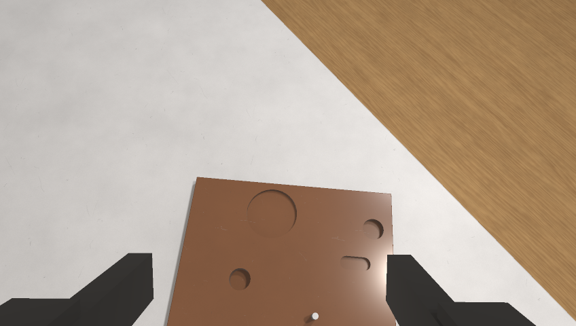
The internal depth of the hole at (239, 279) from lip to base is 0.009 meters.
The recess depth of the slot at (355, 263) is 0.004 meters.
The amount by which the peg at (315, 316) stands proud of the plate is 0.013 meters.
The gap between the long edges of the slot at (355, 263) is 0.011 meters.
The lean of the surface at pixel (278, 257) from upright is 90°.
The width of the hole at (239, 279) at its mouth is 0.018 meters.
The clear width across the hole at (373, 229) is 0.019 meters.
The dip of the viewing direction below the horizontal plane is 65°.
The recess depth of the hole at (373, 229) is 0.006 meters.
